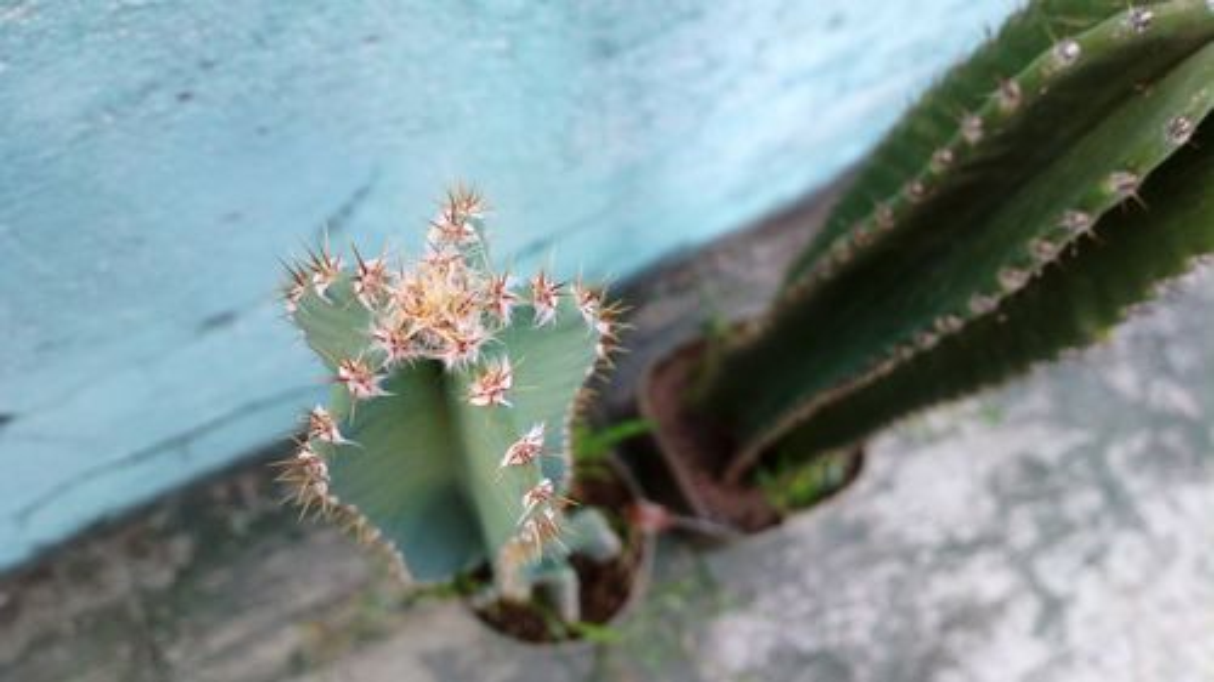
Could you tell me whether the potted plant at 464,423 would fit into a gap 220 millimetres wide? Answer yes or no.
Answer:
Yes.
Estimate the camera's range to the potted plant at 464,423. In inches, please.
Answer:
30.4 inches.
